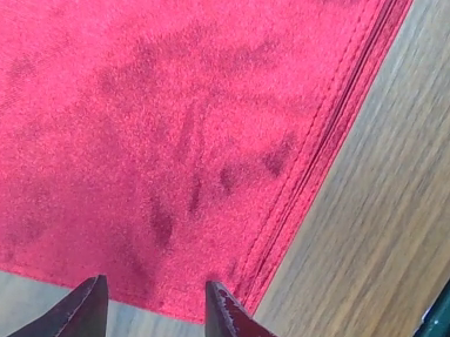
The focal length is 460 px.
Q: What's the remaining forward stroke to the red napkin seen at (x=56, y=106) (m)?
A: 0.065 metres
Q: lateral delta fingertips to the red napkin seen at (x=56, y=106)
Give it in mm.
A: left: 38 millimetres
